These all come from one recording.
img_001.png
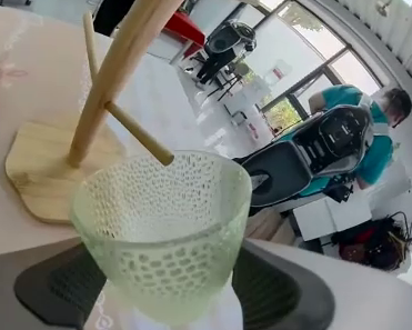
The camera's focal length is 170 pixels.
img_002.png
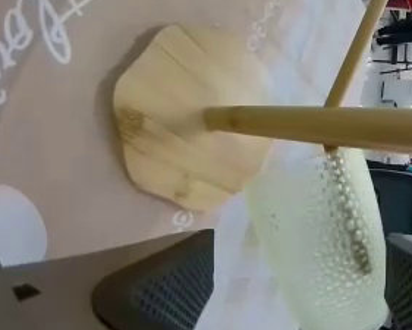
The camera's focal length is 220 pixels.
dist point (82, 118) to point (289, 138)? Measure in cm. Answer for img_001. approx. 106 cm
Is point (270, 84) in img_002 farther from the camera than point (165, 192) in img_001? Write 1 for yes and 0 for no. 1
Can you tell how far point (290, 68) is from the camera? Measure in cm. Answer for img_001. approx. 254 cm
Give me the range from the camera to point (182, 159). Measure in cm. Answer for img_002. approx. 18 cm
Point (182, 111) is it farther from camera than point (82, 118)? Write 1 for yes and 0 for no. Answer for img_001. 1
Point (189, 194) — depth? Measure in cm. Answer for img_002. approx. 20 cm
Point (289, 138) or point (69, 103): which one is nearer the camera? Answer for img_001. point (69, 103)
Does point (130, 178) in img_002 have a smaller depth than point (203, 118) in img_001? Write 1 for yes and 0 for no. 1
